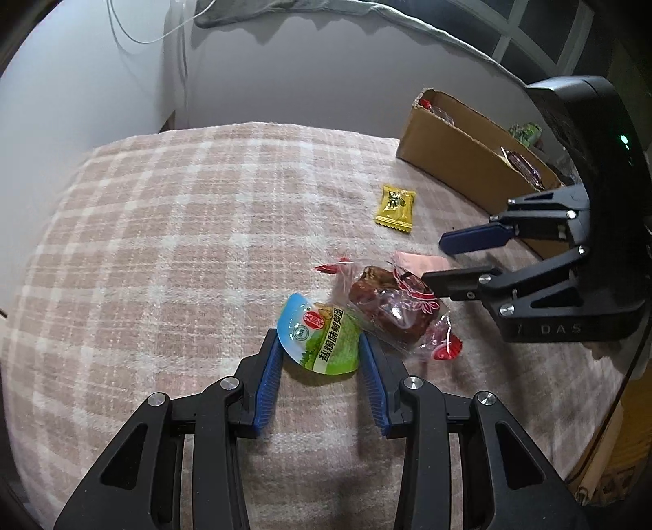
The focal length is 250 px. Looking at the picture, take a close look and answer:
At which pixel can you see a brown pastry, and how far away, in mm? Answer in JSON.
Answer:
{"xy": [391, 310], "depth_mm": 111}

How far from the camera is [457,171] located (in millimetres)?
210

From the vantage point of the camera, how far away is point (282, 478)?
0.283ft

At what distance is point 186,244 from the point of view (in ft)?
0.468

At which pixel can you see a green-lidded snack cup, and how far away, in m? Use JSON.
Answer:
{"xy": [322, 338], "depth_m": 0.112}

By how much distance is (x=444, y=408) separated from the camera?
6.4 cm

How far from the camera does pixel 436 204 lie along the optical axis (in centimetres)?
20.8

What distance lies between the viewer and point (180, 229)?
148 millimetres

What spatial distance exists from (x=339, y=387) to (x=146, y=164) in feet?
0.780

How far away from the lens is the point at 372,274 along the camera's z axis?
124mm

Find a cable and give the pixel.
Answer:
(155, 41)

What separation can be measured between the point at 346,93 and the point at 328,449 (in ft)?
2.366

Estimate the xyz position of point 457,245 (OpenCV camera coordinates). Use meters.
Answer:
(0.102, -0.019, 0.169)

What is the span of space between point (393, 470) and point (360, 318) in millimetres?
85

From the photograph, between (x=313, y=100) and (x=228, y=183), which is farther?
(x=313, y=100)

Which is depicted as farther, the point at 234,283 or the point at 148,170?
the point at 148,170

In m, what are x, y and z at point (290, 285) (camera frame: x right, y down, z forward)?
(-0.018, 0.008, 0.142)

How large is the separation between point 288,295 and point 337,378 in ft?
0.171

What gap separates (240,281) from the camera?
0.137m

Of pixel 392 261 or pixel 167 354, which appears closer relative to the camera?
pixel 167 354
